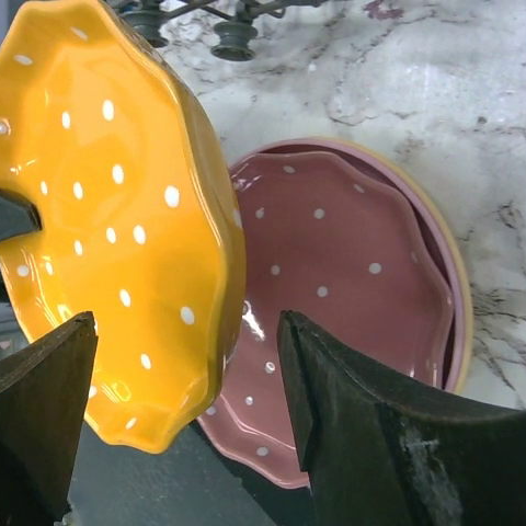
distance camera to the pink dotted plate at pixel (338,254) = 0.24 meters.
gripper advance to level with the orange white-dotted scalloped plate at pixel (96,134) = 0.08 meters.
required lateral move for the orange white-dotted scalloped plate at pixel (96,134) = Left.
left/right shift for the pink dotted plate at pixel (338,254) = Right 0.08 meters.
